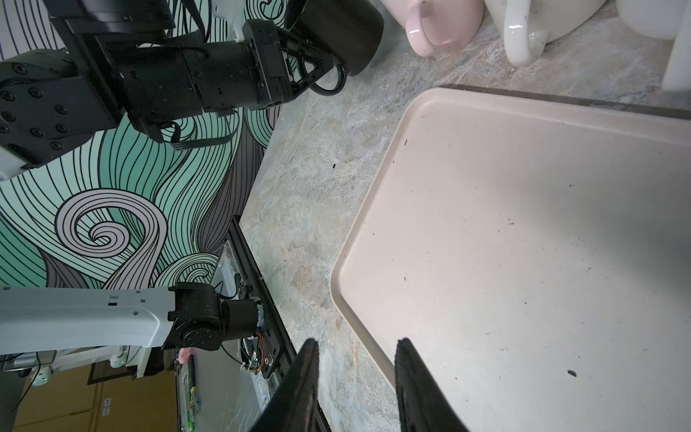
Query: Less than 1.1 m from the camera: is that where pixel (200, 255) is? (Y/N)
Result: Y
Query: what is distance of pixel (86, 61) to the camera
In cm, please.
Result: about 18.3 cm
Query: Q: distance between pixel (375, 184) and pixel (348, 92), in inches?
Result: about 7.1 in
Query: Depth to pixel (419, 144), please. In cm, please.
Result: about 27.7 cm
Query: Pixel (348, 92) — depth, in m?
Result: about 0.396 m
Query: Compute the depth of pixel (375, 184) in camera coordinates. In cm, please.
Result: about 30.6 cm
